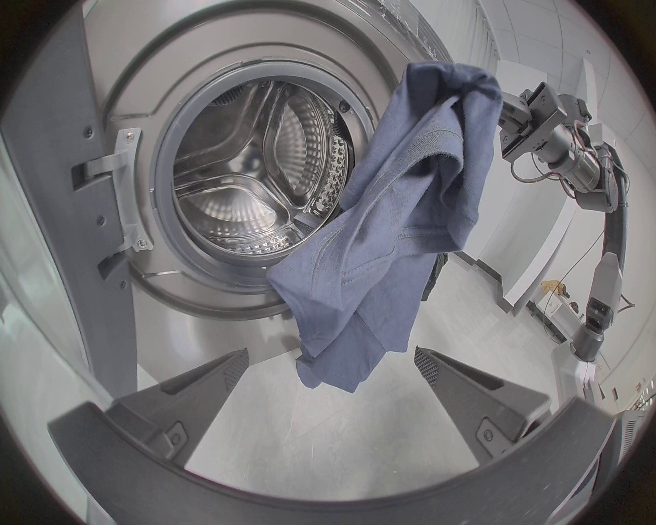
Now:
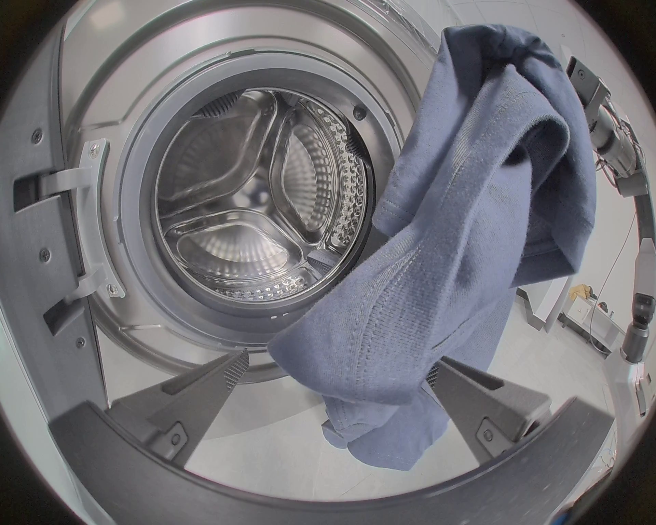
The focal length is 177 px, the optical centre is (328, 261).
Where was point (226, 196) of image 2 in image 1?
[222, 162]
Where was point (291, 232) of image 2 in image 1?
[280, 195]
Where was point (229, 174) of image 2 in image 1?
[226, 142]
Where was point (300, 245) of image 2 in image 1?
[287, 208]
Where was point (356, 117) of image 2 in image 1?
[341, 109]
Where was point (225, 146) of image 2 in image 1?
[222, 115]
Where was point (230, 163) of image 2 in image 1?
[227, 131]
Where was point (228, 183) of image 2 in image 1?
[224, 150]
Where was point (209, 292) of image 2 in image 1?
[213, 246]
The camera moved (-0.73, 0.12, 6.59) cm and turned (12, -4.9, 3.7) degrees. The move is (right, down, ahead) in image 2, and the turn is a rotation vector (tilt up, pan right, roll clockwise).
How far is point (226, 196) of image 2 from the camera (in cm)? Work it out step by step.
Match in image 1: (222, 162)
Lens distortion: too large to triangulate
Depth ~ 35.1 cm
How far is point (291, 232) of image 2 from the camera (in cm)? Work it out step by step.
Match in image 1: (280, 195)
Lens distortion: small
Without the rotation = (280, 195) rotated by (-12, 4.9, -3.7) degrees = (295, 238)
Disparity in y = 238 - 232 = 6 px, too small to triangulate
Depth ~ 48.0 cm
